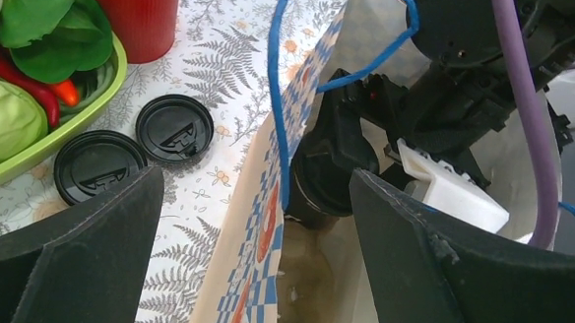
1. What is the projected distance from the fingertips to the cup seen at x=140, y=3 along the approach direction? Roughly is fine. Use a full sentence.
Along the tool axis, the cup seen at x=140, y=3 sits beyond the tool tip by 282 mm.
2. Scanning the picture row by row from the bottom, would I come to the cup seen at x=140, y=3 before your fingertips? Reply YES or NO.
NO.
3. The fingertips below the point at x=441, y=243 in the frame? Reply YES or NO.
NO.
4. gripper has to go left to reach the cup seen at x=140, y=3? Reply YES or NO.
YES
